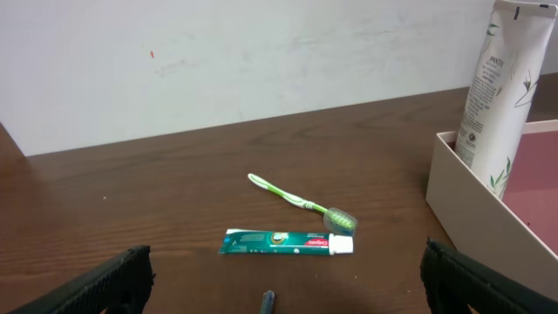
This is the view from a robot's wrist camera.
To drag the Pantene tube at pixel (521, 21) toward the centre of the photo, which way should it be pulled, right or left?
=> left
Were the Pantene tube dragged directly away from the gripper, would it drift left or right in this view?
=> right
